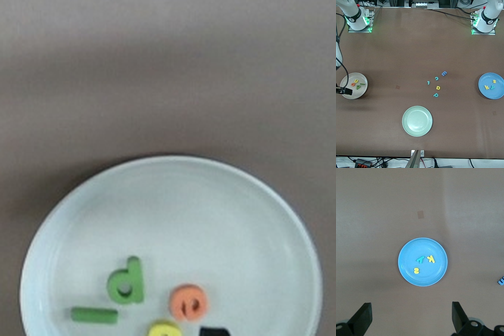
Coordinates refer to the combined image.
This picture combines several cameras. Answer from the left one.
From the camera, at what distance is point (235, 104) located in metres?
0.385

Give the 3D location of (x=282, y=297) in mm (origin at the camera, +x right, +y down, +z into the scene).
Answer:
(76, 88, 414)

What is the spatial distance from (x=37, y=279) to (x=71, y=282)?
0.086 feet

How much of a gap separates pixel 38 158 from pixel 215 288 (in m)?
0.153

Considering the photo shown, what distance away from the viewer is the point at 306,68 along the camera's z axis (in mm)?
384

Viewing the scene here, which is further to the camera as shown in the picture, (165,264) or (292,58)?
(165,264)

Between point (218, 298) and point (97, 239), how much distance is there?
95 mm

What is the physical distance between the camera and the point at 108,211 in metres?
0.390

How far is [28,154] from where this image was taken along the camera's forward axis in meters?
0.378

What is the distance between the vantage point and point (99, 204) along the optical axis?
0.387 m

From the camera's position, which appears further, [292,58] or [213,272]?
[213,272]

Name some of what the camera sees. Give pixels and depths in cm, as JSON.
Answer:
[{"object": "letters", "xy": [134, 280], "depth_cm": 40.1}]

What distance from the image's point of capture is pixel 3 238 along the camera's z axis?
39.2 cm

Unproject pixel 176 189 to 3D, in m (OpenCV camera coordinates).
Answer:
(0.004, 0.014, 0.391)

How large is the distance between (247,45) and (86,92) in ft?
0.354

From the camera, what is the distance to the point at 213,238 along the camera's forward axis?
405 millimetres

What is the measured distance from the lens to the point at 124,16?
1.185ft
